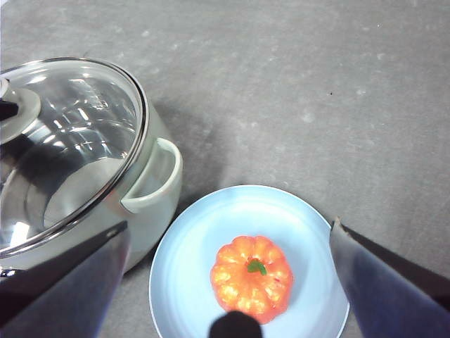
For the light-blue plate at (x=190, y=254) to line up with the gripper, a person would need to move it in this view to the right.
The sideways direction that takes the gripper away from the orange toy pumpkin at (x=251, y=282) is left.
Gripper direction (vertical, image) to get closer to the orange toy pumpkin at (x=251, y=282): down.
